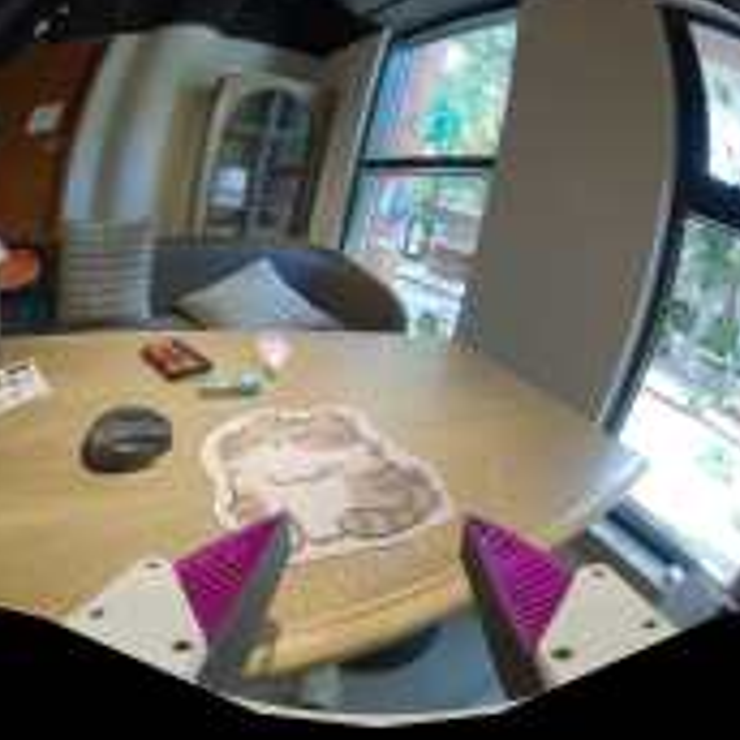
Query: Which is the far one, the mouse mat at column 316, row 462 or the grey sofa at column 333, row 277?
(1) the grey sofa
(2) the mouse mat
Result: 1
Query: Which is the far one, the small reddish-brown box at column 178, row 359 or point column 329, row 621?
(1) point column 329, row 621
(2) the small reddish-brown box at column 178, row 359
Result: 2
Query: Which is the far one, the round wooden table at column 70, row 514 or point column 281, row 471?
(1) the round wooden table at column 70, row 514
(2) point column 281, row 471
Result: 2
